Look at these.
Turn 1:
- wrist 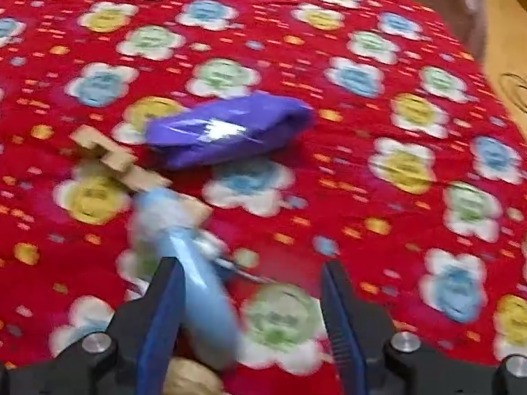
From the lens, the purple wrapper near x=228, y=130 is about 18.1cm away.
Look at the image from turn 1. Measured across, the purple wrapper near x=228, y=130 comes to 3.1cm.
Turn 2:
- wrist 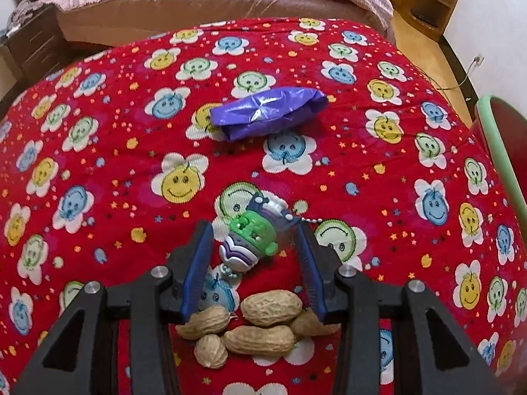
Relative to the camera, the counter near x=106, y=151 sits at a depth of 15.5cm.
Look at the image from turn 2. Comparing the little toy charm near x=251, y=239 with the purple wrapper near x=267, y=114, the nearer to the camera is the little toy charm.
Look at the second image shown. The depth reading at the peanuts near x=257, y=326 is 9.5cm.
